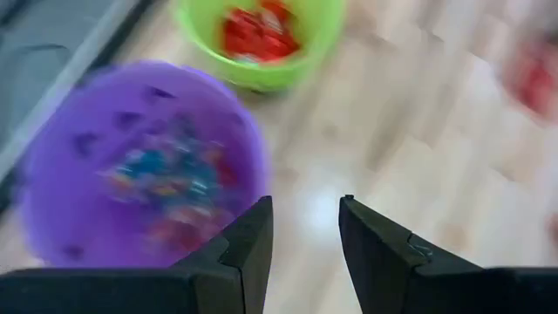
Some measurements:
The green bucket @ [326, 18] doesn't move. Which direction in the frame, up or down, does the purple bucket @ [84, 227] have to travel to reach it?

Up

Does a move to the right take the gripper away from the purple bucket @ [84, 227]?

Yes

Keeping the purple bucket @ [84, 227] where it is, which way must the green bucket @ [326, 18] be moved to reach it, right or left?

Left

